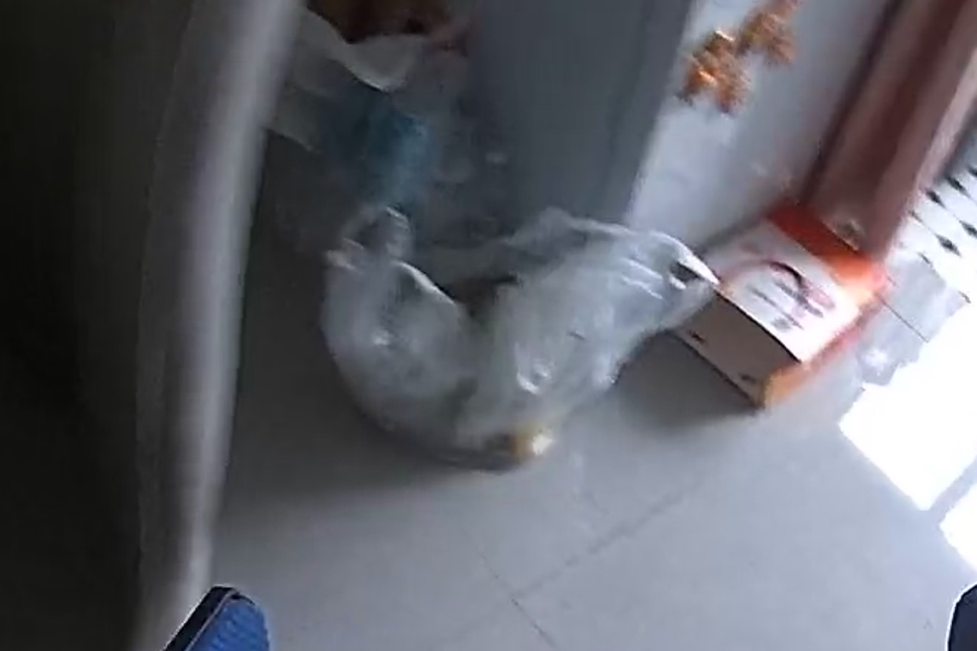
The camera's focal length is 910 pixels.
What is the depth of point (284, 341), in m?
1.066
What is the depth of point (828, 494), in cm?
113.2
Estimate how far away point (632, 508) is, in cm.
104.8
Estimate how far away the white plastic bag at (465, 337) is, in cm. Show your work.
Real size: about 33.8 cm
Endpoints: (324, 336), (644, 339)
Size in pixels = sqrt((644 - 324)^2 + (339 - 336)^2) = 320 px
Distance = focal length * real size / size in pixels = 910 * 33.8 / 320 = 96.1 cm
